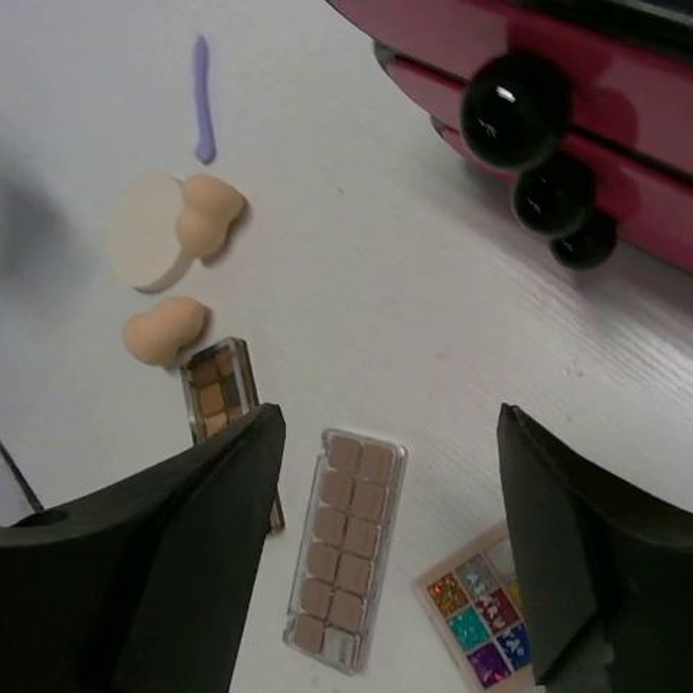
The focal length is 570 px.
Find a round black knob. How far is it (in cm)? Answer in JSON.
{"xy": [519, 97], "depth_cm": 14.3}
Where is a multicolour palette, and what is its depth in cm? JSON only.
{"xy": [469, 595], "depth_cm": 29.0}
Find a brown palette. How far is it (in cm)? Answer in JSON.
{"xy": [220, 390], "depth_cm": 37.7}
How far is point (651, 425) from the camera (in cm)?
26.7
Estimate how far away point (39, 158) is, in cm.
50.8
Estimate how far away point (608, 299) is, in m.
0.281
